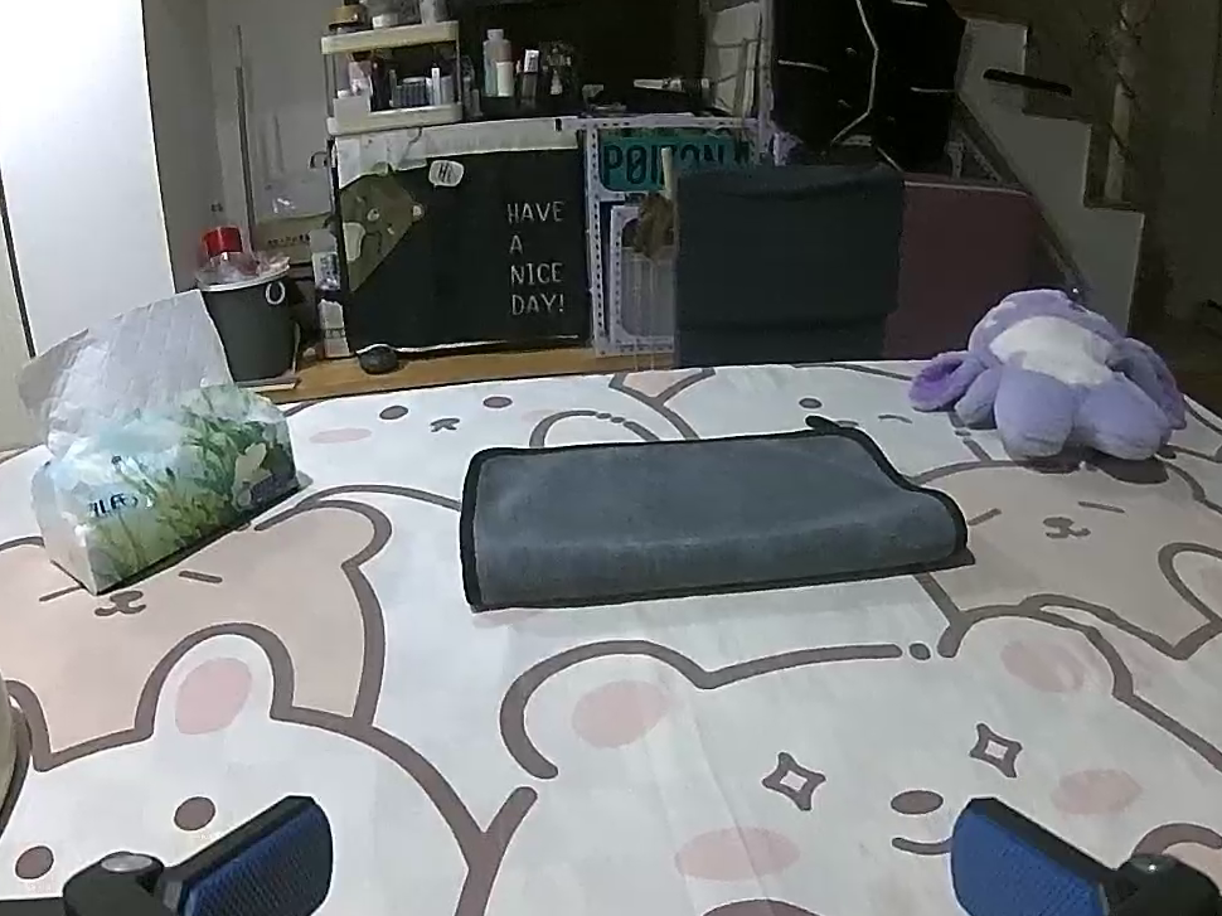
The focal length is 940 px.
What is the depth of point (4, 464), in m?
0.711
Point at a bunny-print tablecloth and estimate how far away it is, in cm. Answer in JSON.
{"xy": [645, 740], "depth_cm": 43.2}
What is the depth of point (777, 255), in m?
1.391
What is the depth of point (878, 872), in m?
0.364
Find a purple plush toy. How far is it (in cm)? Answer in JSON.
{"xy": [1055, 387], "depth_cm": 66.1}
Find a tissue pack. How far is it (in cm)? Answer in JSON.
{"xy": [166, 475], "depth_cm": 54.1}
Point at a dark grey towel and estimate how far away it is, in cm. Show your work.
Position in the image: (708, 519)
Endpoints: (459, 535), (937, 490)
Size in the image = √((937 − 459)² + (535 − 490)²) = 480 px
True size ≈ 29.9 cm
Depth = focal length × true size ÷ size in the image = 940 × 29.9 ÷ 480 = 58.6 cm
